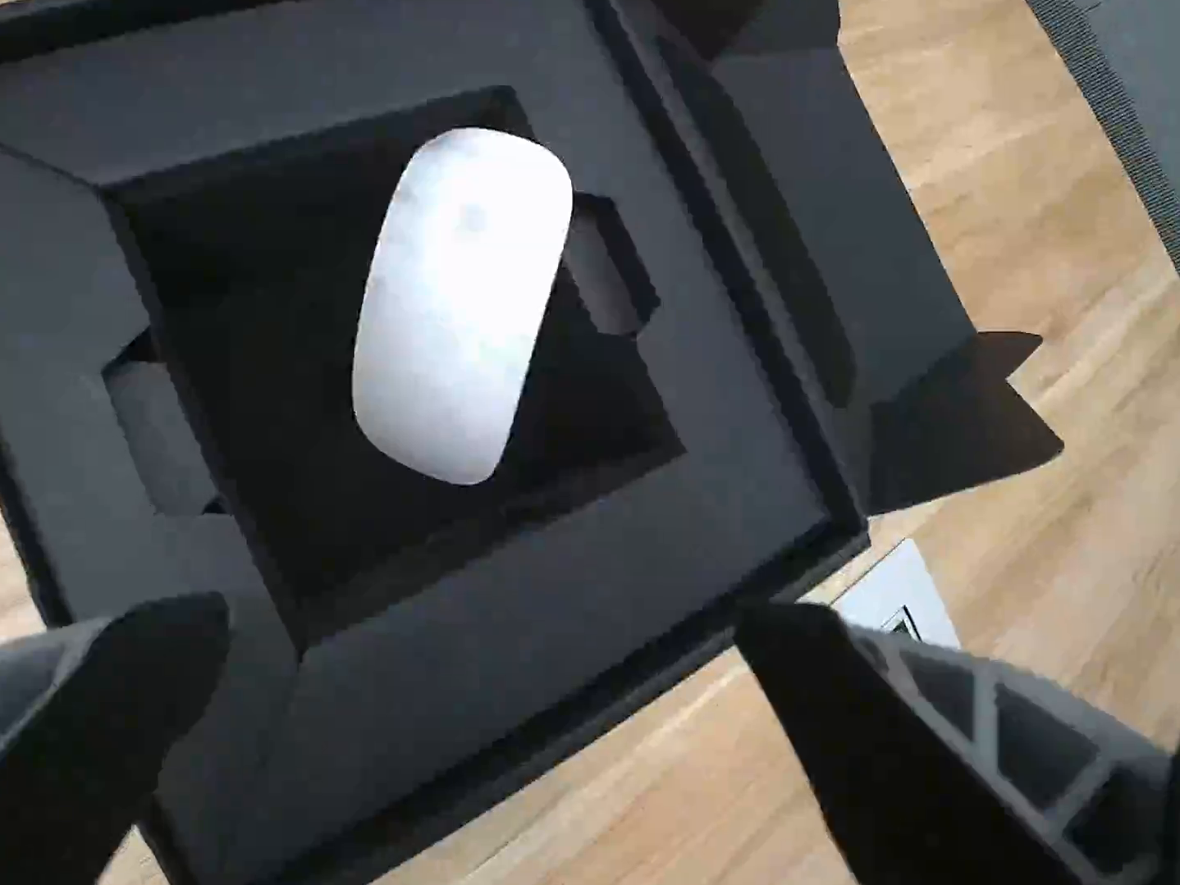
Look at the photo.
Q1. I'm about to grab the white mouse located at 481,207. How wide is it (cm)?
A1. 5.5

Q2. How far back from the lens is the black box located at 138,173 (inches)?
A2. 7.5

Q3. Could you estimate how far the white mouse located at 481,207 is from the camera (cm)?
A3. 23.1

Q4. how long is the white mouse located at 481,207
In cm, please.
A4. 10.9

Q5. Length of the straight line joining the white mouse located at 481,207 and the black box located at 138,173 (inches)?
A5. 3.7

